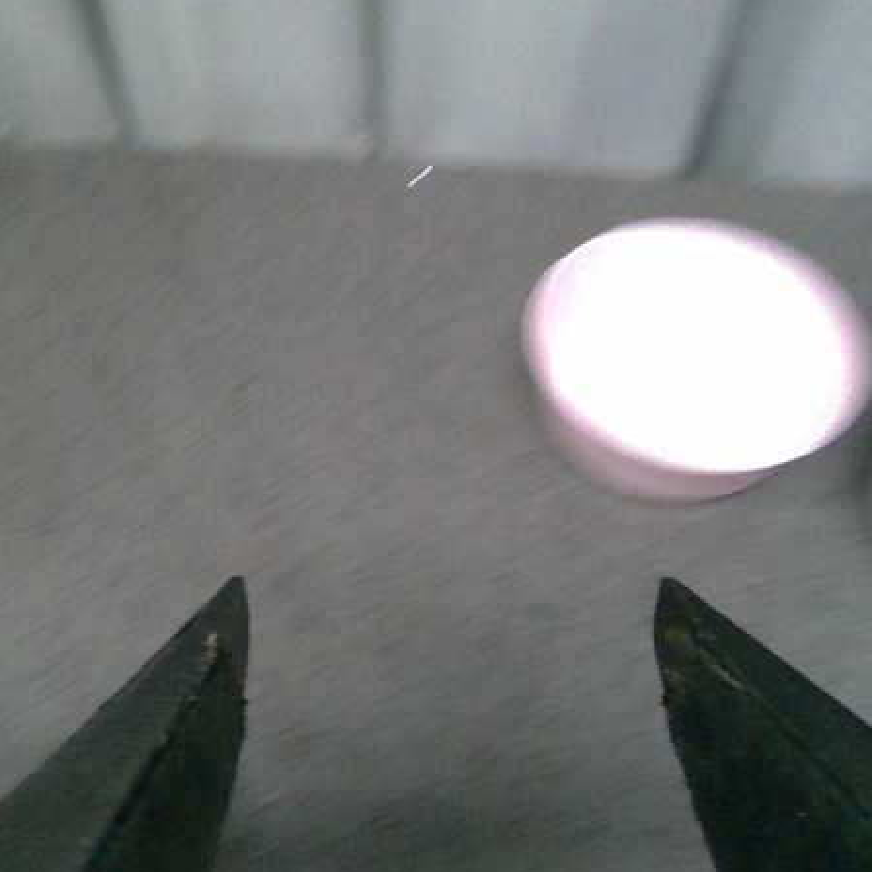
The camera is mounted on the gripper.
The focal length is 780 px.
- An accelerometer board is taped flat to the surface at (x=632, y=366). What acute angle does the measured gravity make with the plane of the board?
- 82°.
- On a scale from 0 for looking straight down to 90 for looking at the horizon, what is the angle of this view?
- 31°.
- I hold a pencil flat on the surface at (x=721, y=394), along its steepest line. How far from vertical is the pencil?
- 76°.
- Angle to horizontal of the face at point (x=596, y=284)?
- 62°.
